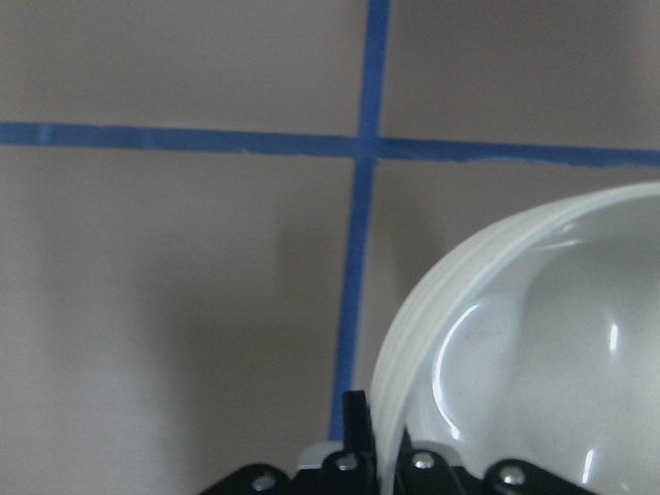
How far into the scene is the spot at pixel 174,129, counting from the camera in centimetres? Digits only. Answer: 21.1
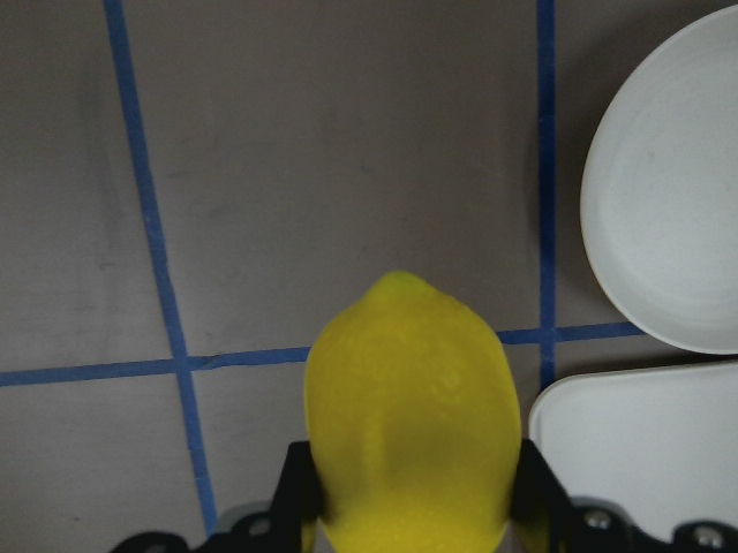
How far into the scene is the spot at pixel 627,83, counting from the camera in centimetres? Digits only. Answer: 27.9
